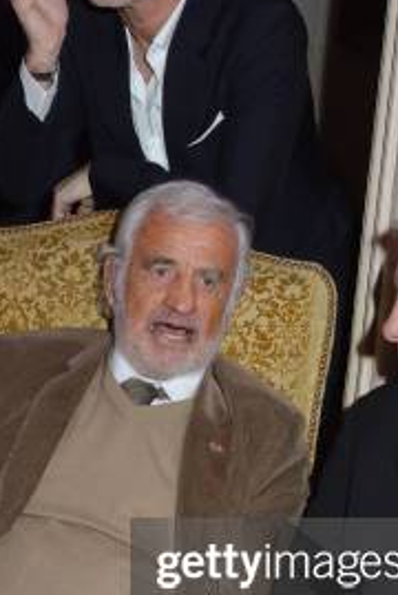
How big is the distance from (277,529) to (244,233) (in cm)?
46

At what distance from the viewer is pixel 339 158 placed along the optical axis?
4.89m

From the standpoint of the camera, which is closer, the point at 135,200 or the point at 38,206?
the point at 135,200

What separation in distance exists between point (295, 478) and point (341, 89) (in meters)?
3.15

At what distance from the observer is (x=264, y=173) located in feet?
7.07

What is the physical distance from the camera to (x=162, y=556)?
185 cm

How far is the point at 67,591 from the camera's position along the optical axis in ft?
5.97

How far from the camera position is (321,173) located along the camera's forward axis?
2.38 m

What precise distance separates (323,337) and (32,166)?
26.4 inches

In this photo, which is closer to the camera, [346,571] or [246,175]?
[346,571]

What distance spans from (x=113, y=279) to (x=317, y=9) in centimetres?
302

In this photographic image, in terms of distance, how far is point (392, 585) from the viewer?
178 cm

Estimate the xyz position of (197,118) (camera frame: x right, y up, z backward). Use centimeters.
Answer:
(0, 31, -220)

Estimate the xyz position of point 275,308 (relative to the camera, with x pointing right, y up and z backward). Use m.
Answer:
(0.13, -0.02, -2.08)

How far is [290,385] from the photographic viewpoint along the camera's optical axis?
2064 millimetres

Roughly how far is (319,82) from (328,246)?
101 inches

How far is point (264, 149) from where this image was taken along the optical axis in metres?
2.16

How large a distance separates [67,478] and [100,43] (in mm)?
811

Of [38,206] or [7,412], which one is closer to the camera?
[7,412]

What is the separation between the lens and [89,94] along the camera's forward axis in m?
2.29

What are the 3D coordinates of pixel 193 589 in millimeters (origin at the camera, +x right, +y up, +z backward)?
(-8, -430, -1827)
